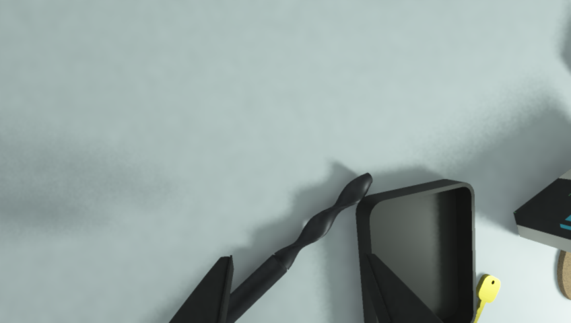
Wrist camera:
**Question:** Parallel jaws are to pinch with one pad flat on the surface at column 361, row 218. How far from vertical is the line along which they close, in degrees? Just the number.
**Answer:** 90

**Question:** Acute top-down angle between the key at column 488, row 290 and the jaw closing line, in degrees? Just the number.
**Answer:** 61

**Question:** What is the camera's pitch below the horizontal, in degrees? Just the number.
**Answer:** 71

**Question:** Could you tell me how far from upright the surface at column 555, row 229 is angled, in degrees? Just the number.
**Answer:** 0

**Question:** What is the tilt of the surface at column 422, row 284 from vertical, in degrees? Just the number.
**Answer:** 90

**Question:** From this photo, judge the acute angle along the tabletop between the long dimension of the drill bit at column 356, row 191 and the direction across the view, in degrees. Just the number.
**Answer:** 39

